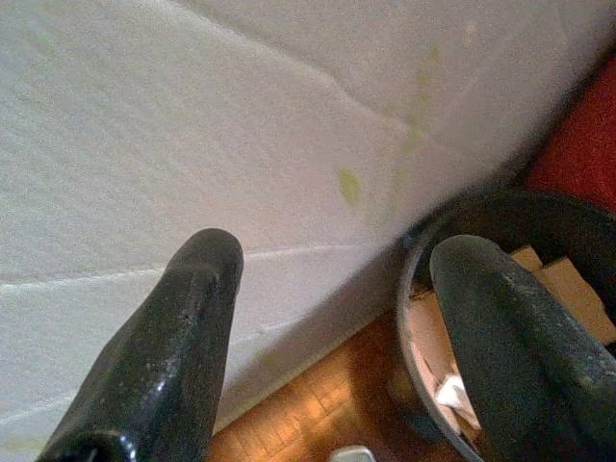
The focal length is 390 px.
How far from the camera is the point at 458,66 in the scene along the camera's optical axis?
0.707ft

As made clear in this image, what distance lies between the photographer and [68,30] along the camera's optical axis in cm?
9.3

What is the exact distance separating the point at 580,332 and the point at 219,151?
0.427ft

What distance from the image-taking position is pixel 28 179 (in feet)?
0.379

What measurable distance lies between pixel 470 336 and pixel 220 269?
0.054 m

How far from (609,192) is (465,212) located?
0.138 meters

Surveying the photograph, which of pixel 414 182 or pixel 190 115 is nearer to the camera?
pixel 190 115

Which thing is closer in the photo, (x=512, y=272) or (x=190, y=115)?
(x=512, y=272)

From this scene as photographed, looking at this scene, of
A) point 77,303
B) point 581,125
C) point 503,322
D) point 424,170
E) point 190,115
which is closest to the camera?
point 503,322

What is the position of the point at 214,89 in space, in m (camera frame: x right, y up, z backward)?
(-0.031, 0.048, -0.131)

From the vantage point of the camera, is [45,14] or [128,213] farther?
[128,213]

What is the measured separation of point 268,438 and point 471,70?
0.529 metres

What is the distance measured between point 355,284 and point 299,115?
11.95 inches

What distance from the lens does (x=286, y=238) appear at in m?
0.246

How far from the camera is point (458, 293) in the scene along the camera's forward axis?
8.7 centimetres

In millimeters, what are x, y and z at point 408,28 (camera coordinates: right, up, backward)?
(43, 88, -166)

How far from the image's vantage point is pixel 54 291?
15.8 centimetres

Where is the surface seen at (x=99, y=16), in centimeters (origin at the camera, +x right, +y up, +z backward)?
(-5.1, 5.3, -9.5)

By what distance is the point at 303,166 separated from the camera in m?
0.198

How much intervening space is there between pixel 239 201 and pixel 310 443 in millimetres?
482

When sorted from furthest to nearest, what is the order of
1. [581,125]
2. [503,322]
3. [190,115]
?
1. [581,125]
2. [190,115]
3. [503,322]

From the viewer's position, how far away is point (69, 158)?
11.8 centimetres

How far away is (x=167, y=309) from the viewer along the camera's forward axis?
0.066m
